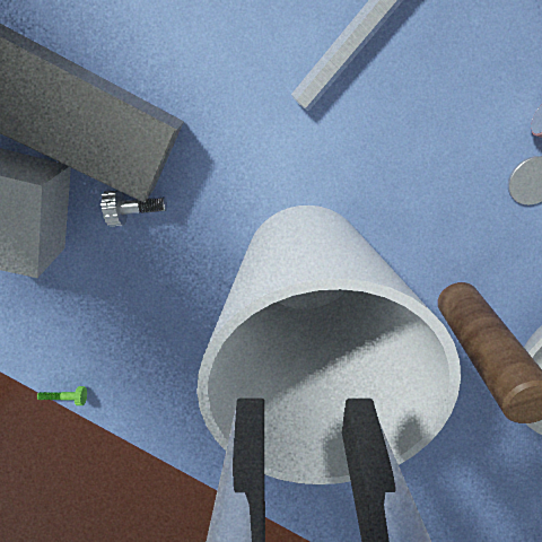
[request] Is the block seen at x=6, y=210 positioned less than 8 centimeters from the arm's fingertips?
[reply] No
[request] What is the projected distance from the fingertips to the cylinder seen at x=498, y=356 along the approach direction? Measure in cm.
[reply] 5.3
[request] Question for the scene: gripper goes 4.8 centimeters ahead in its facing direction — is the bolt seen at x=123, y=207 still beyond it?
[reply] Yes
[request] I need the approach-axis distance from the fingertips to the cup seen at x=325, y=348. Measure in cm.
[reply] 7.5
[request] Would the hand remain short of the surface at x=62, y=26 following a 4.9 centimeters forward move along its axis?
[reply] Yes
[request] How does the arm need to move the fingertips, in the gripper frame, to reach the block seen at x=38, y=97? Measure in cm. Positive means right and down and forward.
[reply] [-8.5, -5.7, 9.1]
